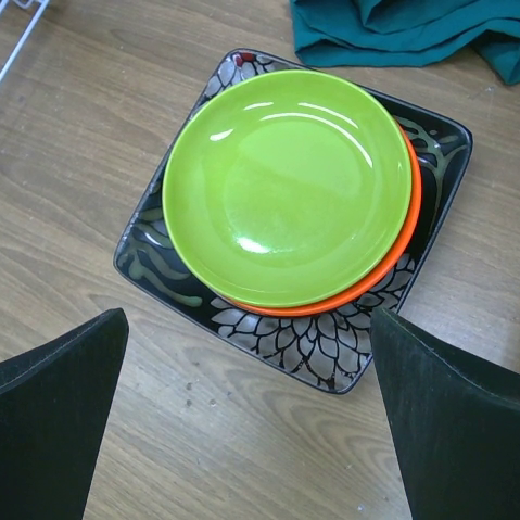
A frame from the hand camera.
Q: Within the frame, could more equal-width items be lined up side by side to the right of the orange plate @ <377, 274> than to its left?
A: no
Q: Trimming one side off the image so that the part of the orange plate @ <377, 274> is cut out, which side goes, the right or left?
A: right
